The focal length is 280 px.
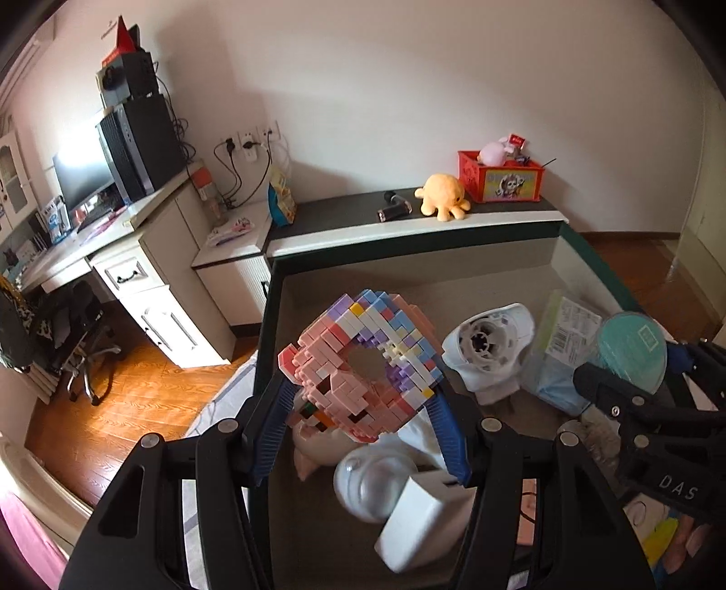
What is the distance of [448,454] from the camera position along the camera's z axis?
0.08 metres

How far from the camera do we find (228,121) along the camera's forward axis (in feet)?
2.88

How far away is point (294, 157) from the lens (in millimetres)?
1025

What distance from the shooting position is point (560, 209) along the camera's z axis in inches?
47.62

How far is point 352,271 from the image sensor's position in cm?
23.3

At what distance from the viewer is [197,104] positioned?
797 millimetres

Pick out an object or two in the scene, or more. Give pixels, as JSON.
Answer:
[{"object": "brick-built block ring", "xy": [363, 363]}]

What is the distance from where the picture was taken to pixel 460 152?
1010 millimetres

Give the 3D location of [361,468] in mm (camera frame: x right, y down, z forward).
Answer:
(2, 78, 112)

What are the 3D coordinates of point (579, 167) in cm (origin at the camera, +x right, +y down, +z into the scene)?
(120.8, -70.9, 102.1)

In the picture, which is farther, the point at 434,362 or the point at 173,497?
the point at 434,362

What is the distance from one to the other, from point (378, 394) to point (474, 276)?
19.5 centimetres

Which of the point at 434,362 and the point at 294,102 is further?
the point at 294,102

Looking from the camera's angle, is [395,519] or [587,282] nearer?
[395,519]

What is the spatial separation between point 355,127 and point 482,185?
0.54 meters

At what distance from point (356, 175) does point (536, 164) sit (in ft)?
2.60

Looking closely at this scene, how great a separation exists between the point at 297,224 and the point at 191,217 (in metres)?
0.42

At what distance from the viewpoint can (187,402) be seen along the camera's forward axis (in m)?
0.98
